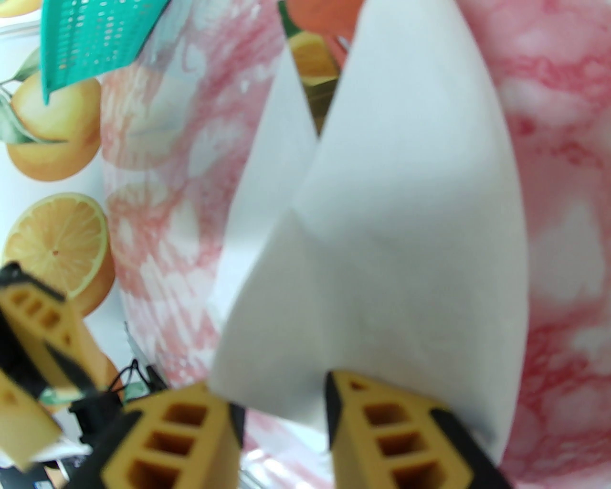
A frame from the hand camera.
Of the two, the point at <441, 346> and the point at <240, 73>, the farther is the point at <240, 73>.
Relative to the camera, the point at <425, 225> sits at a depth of 64 mm.
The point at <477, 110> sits 51 mm from the camera.
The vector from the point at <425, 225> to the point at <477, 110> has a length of 28 mm.
